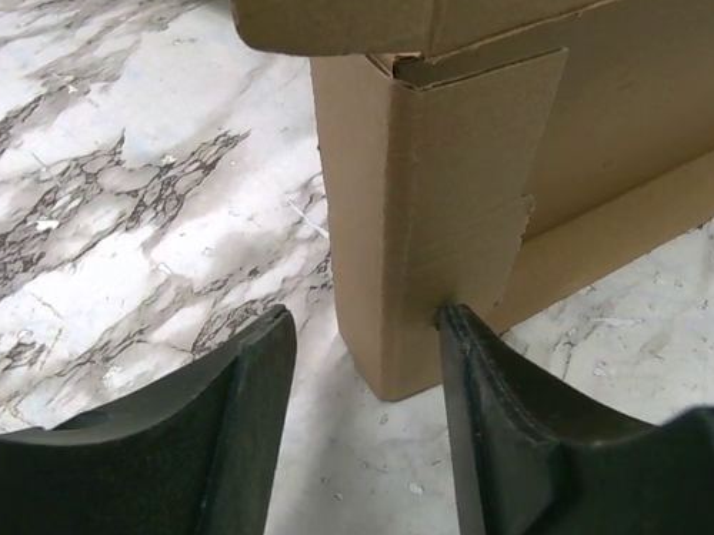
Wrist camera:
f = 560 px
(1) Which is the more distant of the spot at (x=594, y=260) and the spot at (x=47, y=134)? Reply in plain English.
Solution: The spot at (x=47, y=134) is the farther one.
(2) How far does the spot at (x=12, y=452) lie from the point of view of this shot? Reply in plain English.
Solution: About 4.4 cm.
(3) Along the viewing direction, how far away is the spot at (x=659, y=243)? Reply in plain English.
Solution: About 21.7 cm from the camera.
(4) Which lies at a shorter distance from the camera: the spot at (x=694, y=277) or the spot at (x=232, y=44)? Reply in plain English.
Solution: Pretty sure it's the spot at (x=694, y=277).
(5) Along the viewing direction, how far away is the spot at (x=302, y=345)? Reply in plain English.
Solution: Looks like 20.2 cm.
